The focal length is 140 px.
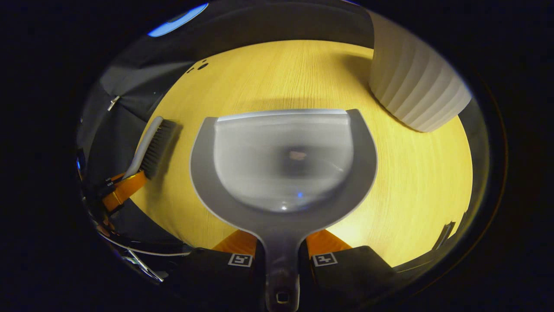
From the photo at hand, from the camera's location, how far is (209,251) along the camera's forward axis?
0.216 ft

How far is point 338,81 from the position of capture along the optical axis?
0.718 feet

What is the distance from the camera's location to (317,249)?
79 millimetres

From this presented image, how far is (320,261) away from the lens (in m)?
0.059

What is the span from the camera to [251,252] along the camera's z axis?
0.077m

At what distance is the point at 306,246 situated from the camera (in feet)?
0.277

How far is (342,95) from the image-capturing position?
0.209 m
